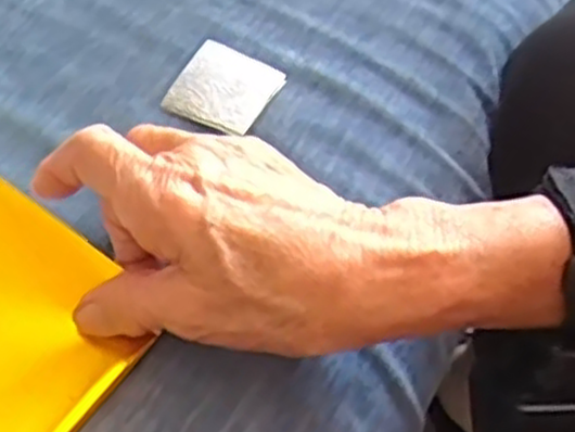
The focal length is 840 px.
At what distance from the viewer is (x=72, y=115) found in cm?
37.4

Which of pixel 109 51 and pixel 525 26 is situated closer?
pixel 109 51

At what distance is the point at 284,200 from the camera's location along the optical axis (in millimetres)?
288

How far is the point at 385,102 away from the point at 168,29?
0.363ft

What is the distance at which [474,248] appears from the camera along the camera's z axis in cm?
28.1

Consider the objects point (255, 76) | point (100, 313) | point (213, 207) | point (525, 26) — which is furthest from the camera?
point (525, 26)

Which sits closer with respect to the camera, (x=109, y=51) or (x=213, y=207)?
(x=213, y=207)

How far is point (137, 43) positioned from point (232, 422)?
0.621 ft

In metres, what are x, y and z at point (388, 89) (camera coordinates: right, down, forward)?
(0.047, -0.059, 0.393)

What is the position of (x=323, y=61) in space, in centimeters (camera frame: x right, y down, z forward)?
(1.7, -7.3, 39.7)

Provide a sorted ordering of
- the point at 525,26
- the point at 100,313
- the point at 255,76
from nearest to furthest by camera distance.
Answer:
the point at 100,313, the point at 255,76, the point at 525,26

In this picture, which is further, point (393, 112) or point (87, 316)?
point (393, 112)

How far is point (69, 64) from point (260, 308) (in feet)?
0.60

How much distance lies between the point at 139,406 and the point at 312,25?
20.3cm

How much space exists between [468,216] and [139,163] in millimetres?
114

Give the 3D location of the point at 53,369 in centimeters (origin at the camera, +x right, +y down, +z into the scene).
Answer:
(-9.0, 5.9, 31.9)

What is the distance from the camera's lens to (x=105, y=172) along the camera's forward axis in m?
0.29

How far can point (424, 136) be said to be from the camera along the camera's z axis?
385mm

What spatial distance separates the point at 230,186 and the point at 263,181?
0.01m

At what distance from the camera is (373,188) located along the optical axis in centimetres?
36.6

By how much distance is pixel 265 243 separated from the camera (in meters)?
0.27

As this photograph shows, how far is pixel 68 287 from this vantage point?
31.4cm

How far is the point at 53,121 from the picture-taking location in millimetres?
371
